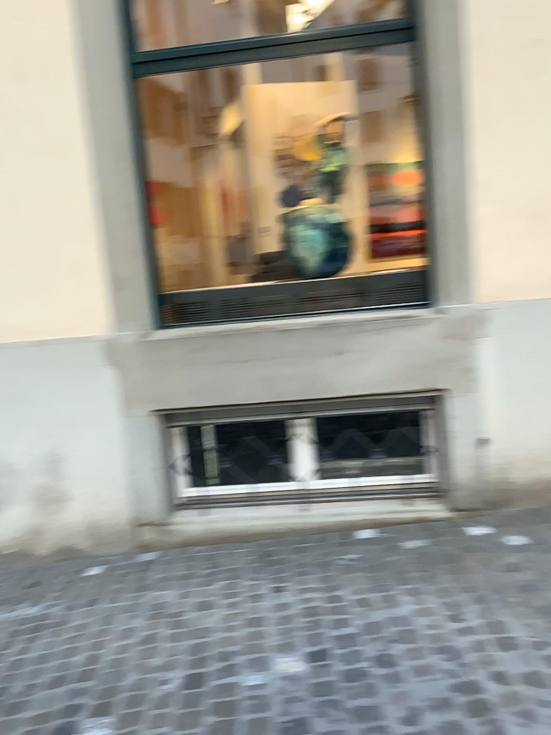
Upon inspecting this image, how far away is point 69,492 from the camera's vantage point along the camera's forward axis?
3909mm

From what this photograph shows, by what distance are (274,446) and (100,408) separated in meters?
0.97

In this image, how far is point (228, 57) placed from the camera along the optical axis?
379 cm

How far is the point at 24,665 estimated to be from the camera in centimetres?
284

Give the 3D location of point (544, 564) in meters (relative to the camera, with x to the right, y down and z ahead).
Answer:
(1.12, 0.82, 3.06)

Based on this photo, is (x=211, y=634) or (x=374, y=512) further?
(x=374, y=512)

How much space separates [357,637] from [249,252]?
2.21m

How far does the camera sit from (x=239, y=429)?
13.4ft

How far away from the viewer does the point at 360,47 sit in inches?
146

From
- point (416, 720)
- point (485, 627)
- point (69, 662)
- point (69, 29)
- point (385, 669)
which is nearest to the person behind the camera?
point (416, 720)

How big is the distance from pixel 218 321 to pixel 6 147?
54.1 inches

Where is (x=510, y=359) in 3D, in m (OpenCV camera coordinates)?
(1.17, -0.04, 3.70)

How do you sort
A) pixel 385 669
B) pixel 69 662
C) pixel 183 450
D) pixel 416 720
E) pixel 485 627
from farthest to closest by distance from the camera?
pixel 183 450, pixel 69 662, pixel 485 627, pixel 385 669, pixel 416 720

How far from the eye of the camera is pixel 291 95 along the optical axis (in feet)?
13.5

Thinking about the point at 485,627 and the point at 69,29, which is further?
the point at 69,29

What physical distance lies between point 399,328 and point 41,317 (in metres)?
1.83

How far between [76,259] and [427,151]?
1.82m

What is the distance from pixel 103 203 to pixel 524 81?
213cm

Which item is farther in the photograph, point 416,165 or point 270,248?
point 270,248

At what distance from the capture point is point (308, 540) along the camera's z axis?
374cm

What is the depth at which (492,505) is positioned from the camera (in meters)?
3.77

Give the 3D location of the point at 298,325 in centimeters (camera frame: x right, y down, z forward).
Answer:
(12, -22, 376)

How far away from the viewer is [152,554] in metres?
3.84
